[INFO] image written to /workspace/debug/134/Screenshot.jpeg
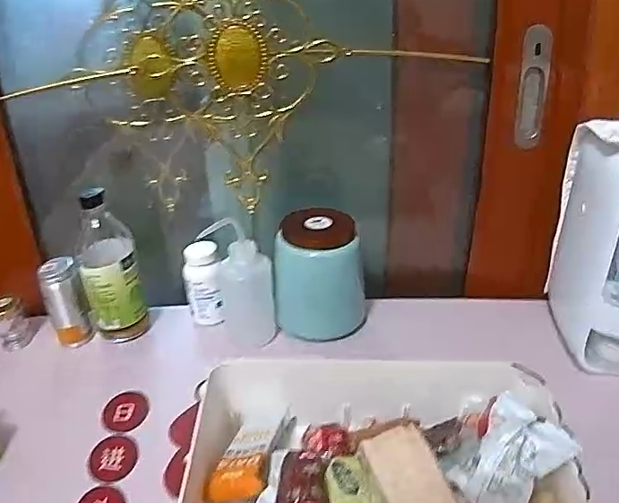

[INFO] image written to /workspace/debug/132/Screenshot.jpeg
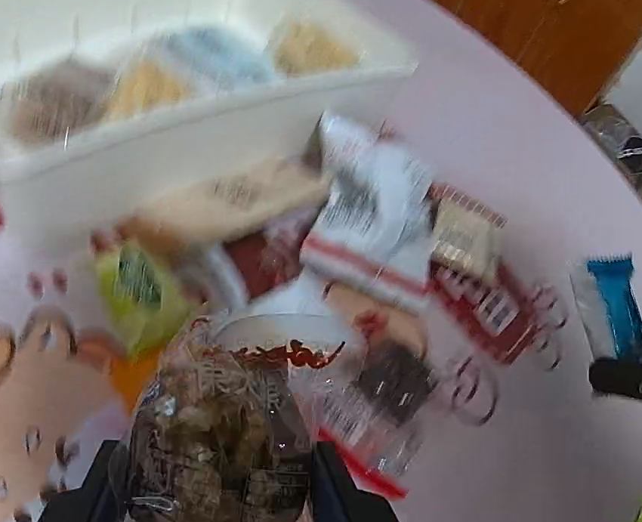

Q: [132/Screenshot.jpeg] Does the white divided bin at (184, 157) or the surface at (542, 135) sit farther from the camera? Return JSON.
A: {"estimate": "surface at (542, 135)"}
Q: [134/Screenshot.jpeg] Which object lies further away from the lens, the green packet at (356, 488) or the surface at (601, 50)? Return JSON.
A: {"estimate": "surface at (601, 50)"}
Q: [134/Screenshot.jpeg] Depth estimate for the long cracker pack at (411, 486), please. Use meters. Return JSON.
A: {"estimate_m": 0.418}
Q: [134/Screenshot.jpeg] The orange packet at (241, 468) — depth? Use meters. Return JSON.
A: {"estimate_m": 0.422}
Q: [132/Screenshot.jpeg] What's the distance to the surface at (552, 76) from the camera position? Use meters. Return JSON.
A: {"estimate_m": 1.664}
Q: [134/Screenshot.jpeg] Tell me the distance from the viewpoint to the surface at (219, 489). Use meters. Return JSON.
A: {"estimate_m": 0.413}
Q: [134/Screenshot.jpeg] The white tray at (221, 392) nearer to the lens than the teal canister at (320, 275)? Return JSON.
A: {"estimate": true}
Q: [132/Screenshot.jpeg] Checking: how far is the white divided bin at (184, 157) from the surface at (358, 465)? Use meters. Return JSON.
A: {"estimate_m": 0.195}
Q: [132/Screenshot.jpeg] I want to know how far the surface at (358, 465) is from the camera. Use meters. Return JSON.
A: {"estimate_m": 0.230}
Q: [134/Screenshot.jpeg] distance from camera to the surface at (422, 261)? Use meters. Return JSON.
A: {"estimate_m": 0.765}
